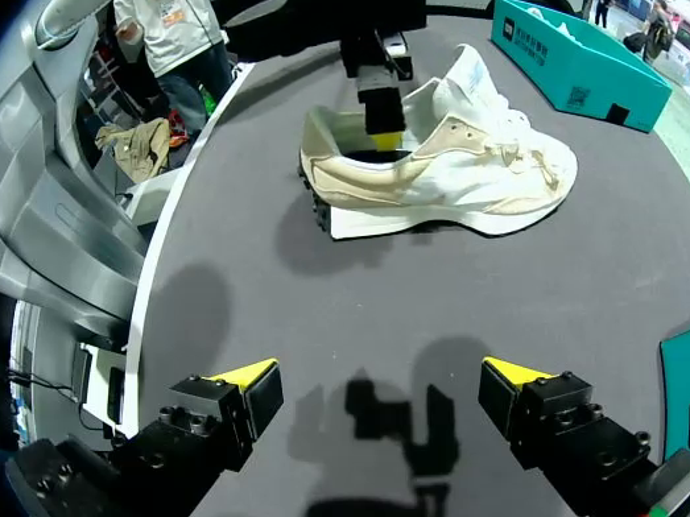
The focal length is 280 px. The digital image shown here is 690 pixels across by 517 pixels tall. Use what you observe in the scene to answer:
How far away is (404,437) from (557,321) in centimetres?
17.1

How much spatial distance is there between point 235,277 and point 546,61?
23.40 inches

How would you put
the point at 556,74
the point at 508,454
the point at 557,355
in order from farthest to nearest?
the point at 556,74, the point at 557,355, the point at 508,454

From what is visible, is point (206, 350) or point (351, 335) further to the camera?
point (206, 350)

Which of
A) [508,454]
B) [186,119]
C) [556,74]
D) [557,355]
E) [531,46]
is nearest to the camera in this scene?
[508,454]

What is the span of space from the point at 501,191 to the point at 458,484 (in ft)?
0.836

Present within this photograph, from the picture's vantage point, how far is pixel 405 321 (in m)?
0.229

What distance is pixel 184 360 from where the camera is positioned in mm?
253

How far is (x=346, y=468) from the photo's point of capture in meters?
0.181

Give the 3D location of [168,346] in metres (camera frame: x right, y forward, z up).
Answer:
(-0.207, 0.265, -0.098)

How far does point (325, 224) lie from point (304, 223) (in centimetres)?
2.8

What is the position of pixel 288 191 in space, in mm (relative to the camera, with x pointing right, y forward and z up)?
(-69, 325, 79)

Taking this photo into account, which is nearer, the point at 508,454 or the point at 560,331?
the point at 508,454

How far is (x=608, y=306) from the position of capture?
0.185 metres

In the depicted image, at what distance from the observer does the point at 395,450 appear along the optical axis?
7.13 inches

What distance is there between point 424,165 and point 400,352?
150 millimetres

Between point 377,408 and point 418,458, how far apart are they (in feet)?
0.181

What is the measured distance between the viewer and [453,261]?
0.245 m

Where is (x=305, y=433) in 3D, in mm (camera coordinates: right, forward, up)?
(-38, 201, -146)

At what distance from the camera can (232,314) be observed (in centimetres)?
26.5

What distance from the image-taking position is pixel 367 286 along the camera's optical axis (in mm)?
251

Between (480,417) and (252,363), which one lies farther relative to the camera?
(252,363)

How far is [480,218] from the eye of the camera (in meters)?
0.240
